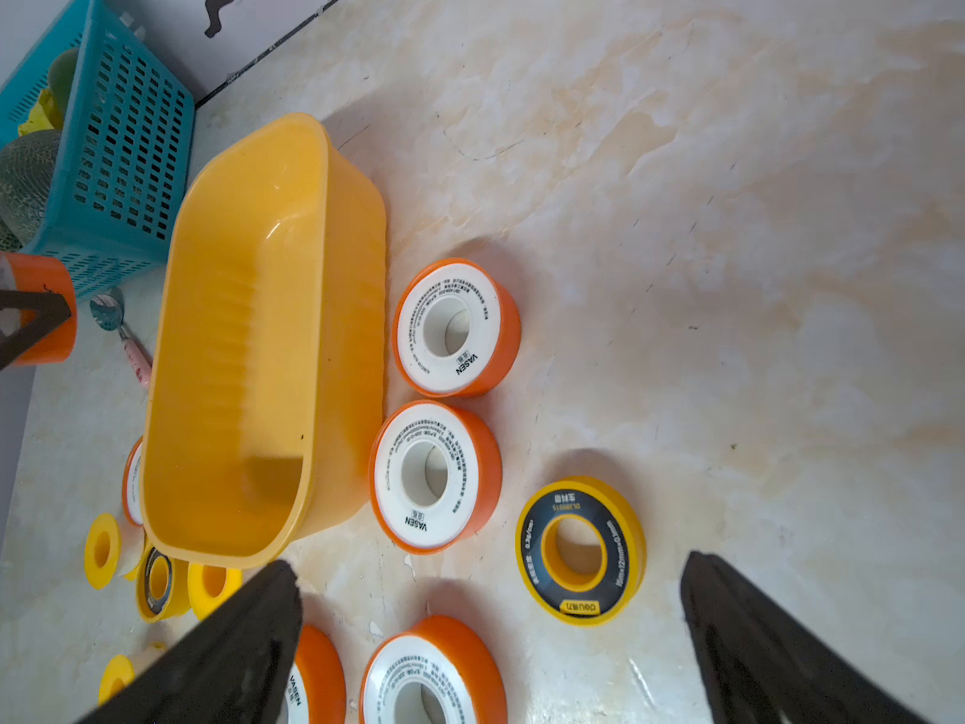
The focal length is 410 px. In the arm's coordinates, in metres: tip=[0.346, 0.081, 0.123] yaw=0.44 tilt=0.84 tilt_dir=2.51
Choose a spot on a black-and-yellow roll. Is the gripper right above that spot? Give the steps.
Black-and-yellow roll: at (623, 544)
Spot straight below the gripper: (599, 527)
Gap right in the picture: about 0.010 m
Gap up in the picture: about -0.006 m
Picture right, in the arm's axes = (cos(yaw), sin(yaw)) = (cos(0.44), sin(0.44)) = (0.905, 0.426)
Picture up, in the arm's axes = (-sin(yaw), cos(yaw)) = (-0.426, 0.905)
Move = gap right * picture right + gap up * picture up = 0.010 * (0.905, 0.426) + (-0.006) * (-0.426, 0.905) = (0.012, -0.001) m
New position = tip + move = (0.346, 0.081) + (0.012, -0.001) = (0.358, 0.080) m
Distance to move = sqrt(0.012^2 + (-0.001)^2) = 0.012 m
Lined up (within 0.02 m)? 0.012 < 0.02, so yes
